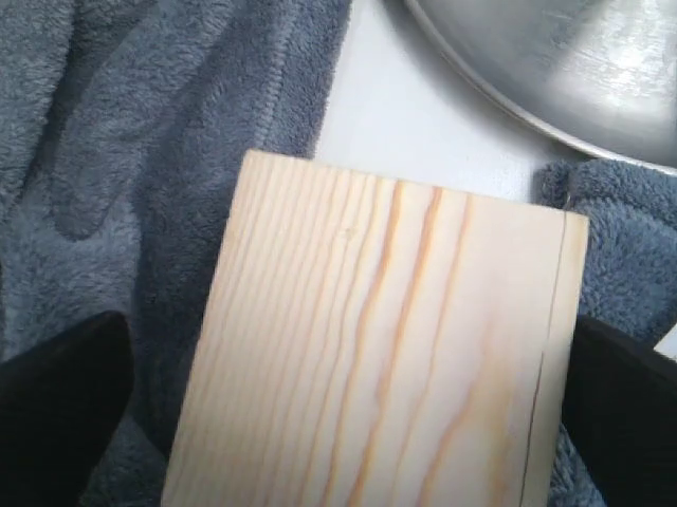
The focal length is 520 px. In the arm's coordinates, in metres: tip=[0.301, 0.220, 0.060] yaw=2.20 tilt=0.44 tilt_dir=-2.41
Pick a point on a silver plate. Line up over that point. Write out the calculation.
Silver plate: at (584, 69)
Going straight down, the gripper lands at: (344, 378)
Error right in the image ≈ 0.090 m
Error up in the image ≈ 0.105 m
Image right, in the arm's axes = (cos(yaw), sin(yaw)) = (cos(2.20), sin(2.20)) = (-0.589, 0.808)
Image up, in the arm's axes = (-sin(yaw), cos(yaw)) = (-0.808, -0.589)
Move = error right × image right + error up × image up = 0.090 × (-0.589, 0.808) + 0.105 × (-0.808, -0.589) = (-0.138, 0.011) m
Goal = tip + move = (0.301, 0.220) + (-0.138, 0.011) = (0.163, 0.231) m
Length of the move = √((-0.138)² + 0.011²) = 0.138 m
Lined up to begin with (within 0.02 m)? 0.138 ≥ 0.02, so no
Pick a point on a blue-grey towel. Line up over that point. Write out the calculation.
Blue-grey towel: at (628, 201)
Going straight down, the gripper lands at: (344, 378)
Error right in the image ≈ 0.086 m
Error up in the image ≈ 0.049 m
Image right, in the arm's axes = (cos(yaw), sin(yaw)) = (cos(2.20), sin(2.20)) = (-0.589, 0.808)
Image up, in the arm's axes = (-sin(yaw), cos(yaw)) = (-0.808, -0.589)
Move = error right × image right + error up × image up = 0.086 × (-0.589, 0.808) + 0.049 × (-0.808, -0.589) = (-0.090, 0.041) m
Goal = tip + move = (0.301, 0.220) + (-0.090, 0.041) = (0.211, 0.261) m
Length of the move = √((-0.090)² + 0.041²) = 0.099 m
Lined up to begin with (within 0.02 m)? 0.099 ≥ 0.02, so no
